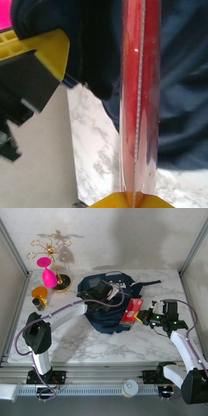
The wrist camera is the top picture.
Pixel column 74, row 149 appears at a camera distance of 79.0 centimeters.
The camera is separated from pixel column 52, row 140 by 84.8 centimeters.
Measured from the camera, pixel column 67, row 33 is 22.3 centimeters away.
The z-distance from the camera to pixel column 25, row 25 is 20.2 centimeters.
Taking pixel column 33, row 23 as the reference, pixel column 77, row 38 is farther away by 3.3 centimeters.
